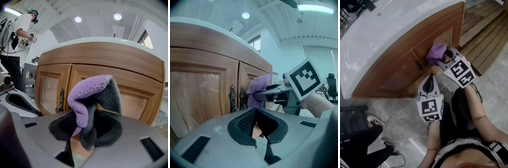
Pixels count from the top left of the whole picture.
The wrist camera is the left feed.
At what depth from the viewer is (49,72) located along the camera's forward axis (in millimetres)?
182

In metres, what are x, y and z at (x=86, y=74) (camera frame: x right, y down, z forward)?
(0.005, -0.024, 0.120)

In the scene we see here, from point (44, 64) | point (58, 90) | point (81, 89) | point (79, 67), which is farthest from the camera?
point (44, 64)

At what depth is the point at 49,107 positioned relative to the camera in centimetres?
19.3

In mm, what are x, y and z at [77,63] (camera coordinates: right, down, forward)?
(-19, -56, 130)

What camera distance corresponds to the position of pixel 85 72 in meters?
0.120

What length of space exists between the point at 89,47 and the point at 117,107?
152mm

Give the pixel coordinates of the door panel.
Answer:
(139, 98)

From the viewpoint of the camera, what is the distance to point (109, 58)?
3.90 inches

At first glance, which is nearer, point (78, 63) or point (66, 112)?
point (66, 112)

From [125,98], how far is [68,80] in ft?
0.511

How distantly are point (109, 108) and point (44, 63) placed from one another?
0.314 m

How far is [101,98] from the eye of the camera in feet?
0.250

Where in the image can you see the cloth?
(88, 95)

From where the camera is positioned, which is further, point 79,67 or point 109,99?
point 79,67

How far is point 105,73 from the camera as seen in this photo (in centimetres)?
10.2

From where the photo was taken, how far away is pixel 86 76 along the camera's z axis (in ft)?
0.390

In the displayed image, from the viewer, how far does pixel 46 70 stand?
0.193m

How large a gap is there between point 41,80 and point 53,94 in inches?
5.47
